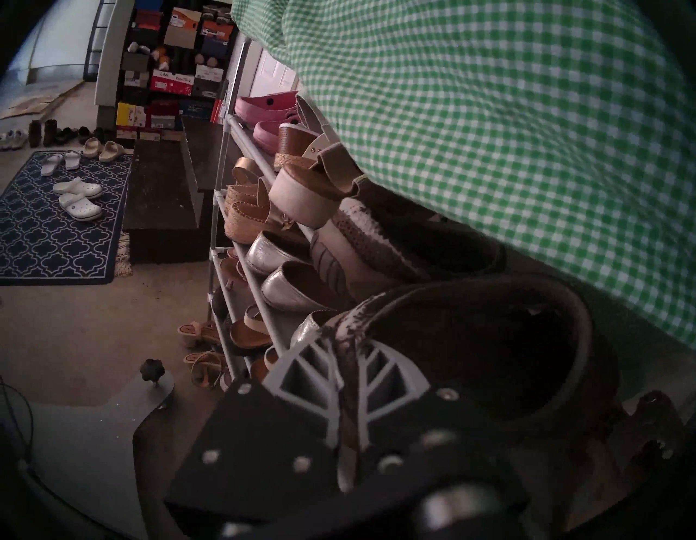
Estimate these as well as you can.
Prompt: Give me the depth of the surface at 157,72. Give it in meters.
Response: about 1.420 meters

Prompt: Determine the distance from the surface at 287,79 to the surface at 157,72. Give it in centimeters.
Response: about 101.2 centimeters

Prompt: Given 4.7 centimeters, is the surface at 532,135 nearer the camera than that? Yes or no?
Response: no

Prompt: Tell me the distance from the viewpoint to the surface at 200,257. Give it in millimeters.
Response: about 1108 millimeters

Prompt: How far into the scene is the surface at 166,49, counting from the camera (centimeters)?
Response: about 135.5 centimeters

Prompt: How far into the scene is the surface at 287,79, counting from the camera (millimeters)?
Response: about 1215 millimeters

